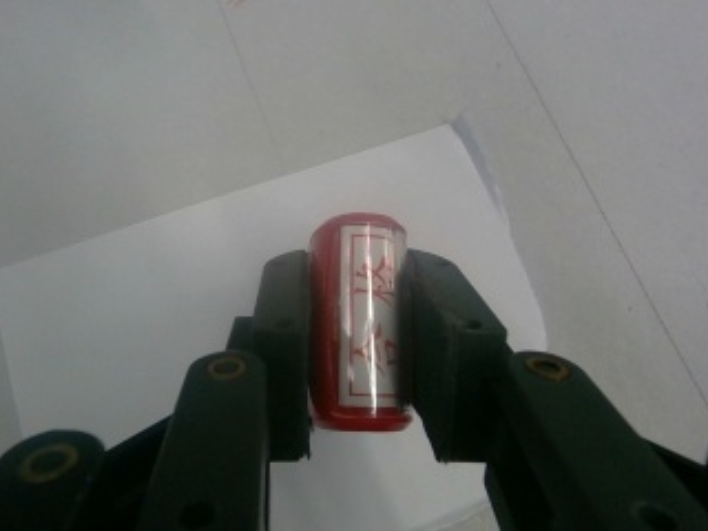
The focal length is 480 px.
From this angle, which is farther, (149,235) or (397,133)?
(397,133)

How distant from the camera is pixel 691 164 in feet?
0.562

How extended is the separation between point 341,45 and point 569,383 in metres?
0.137

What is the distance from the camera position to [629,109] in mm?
174

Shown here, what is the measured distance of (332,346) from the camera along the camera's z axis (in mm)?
89

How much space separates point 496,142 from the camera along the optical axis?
163mm

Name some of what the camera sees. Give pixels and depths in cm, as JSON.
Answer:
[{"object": "red stamp", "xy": [357, 321], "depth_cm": 9.0}]

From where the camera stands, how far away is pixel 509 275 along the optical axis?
0.152 meters

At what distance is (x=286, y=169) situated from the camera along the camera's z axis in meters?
0.151

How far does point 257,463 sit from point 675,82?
19.7 centimetres

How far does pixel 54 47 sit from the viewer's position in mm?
149

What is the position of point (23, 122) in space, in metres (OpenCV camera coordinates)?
(-0.103, -0.045, 0.141)

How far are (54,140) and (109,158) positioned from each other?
0.060 feet

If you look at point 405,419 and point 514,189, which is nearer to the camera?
point 405,419

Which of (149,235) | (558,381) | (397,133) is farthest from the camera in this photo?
(397,133)

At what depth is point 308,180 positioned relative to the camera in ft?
0.492

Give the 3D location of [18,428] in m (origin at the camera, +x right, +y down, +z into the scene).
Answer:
(-0.090, 0.044, 0.121)

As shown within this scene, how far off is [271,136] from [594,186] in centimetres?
10.7
